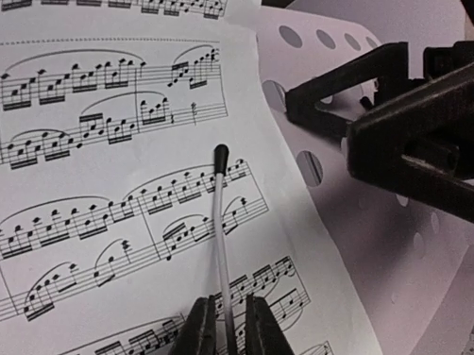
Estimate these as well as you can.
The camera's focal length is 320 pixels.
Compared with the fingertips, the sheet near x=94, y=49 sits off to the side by 5.1 cm left.
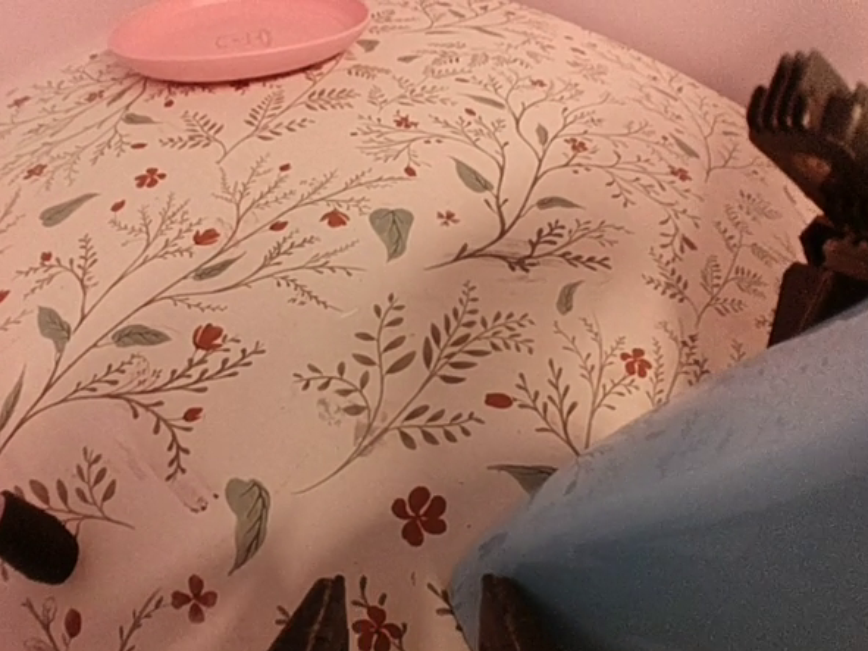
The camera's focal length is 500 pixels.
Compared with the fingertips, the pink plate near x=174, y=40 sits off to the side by 18.6 cm left.
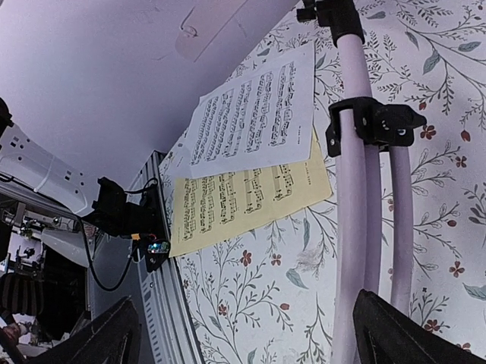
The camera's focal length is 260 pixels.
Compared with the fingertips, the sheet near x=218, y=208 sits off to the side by 3.8 cm left.
